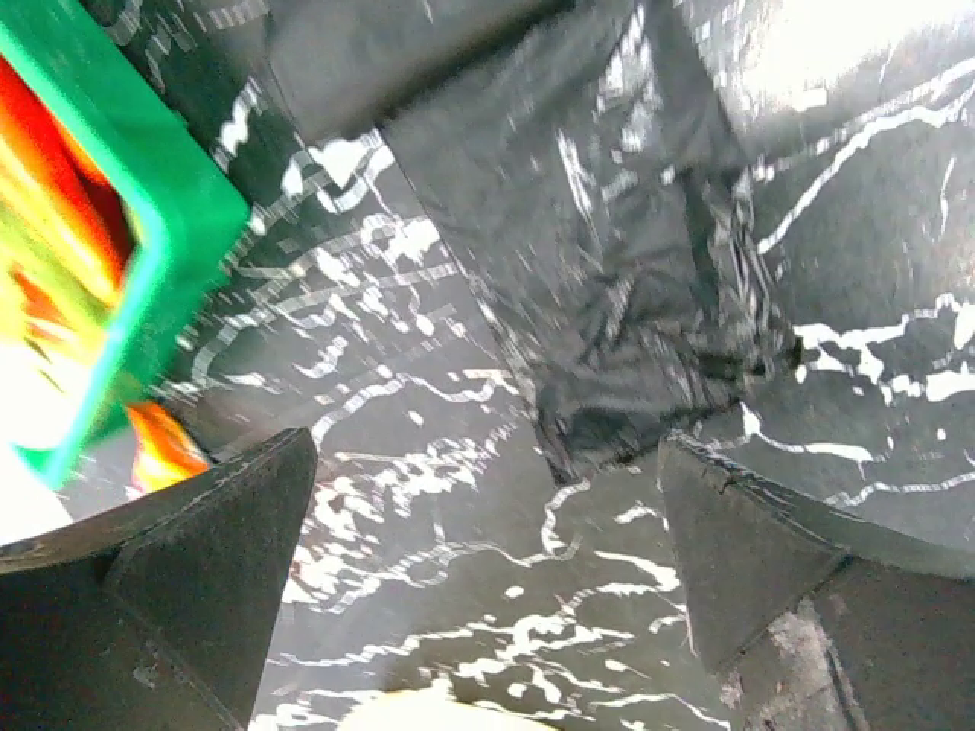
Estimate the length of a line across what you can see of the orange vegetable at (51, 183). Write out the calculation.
Real span ≈ 3.0 cm
Edges: (10, 205), (75, 172)
Apparent span = √((75 - 10)² + (205 - 172)²) = 73 px
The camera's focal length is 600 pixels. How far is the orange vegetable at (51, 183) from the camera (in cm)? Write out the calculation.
Depth = focal length × real span / apparent span = 600 × 3.0 / 73 = 24.7 cm
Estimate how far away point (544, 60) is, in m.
0.207
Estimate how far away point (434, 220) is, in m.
0.248
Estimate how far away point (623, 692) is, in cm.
29.3
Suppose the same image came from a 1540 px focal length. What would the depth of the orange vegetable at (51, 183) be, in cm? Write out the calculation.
Depth = focal length × real span / apparent span = 1540 × 3.0 / 73 = 63.3 cm
